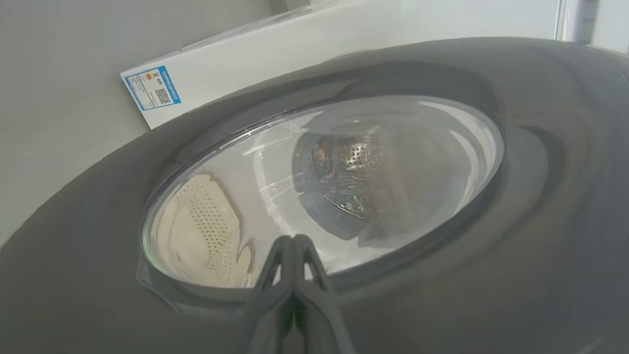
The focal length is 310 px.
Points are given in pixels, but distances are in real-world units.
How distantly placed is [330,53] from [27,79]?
47.8cm

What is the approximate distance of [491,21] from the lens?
363 millimetres

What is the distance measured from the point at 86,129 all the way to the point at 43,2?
0.218 m

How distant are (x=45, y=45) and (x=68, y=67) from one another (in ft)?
0.151

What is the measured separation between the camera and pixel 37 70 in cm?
45.9

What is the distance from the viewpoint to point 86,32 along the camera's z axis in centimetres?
53.7

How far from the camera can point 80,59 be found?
526 mm

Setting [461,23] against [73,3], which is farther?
[73,3]

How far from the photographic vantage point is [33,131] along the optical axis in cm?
44.6

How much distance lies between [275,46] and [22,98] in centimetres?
40.3

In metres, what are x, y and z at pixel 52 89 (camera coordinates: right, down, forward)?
(-0.440, -0.149, 0.478)

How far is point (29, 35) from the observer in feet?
1.480

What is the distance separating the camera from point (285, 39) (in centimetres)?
44.2

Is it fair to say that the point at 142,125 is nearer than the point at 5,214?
No

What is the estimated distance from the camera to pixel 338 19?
410 millimetres

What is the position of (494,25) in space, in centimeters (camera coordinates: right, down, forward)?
(21.4, -18.0, 36.4)

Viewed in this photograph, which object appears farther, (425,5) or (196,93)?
(196,93)

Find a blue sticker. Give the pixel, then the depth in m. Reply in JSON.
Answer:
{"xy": [150, 88], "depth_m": 0.561}
